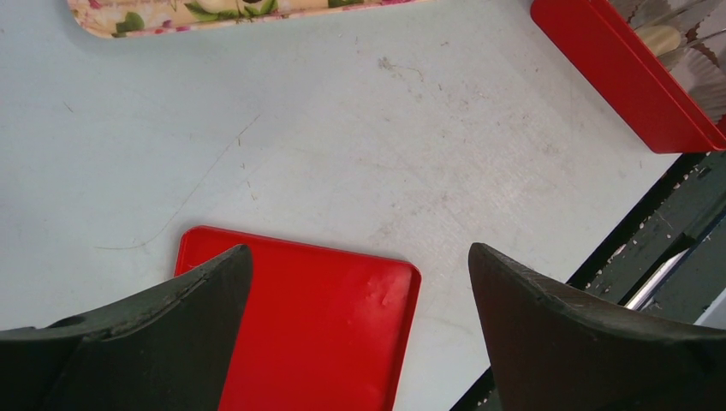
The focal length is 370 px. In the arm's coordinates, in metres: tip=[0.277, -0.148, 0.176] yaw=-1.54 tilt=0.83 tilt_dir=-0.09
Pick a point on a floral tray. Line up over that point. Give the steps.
Floral tray: at (114, 19)
Going straight down, the gripper lands at: (336, 215)
Offset right in the image ≈ -0.167 m
Offset up in the image ≈ 0.151 m
Image right, in the arm's axes = (cos(yaw), sin(yaw)) = (cos(-1.54), sin(-1.54)) = (0.031, -1.000)
Image up, in the arm's axes = (-sin(yaw), cos(yaw)) = (1.000, 0.031)
Move = offset right × image right + offset up × image up = -0.167 × (0.031, -1.000) + 0.151 × (1.000, 0.031) = (0.146, 0.172) m
Goal = tip + move = (0.277, -0.148) + (0.146, 0.172) = (0.423, 0.024) m
Length of the move = √(0.146² + 0.172²) = 0.226 m
Lined up to begin with (within 0.02 m)? 0.226 ≥ 0.02, so no
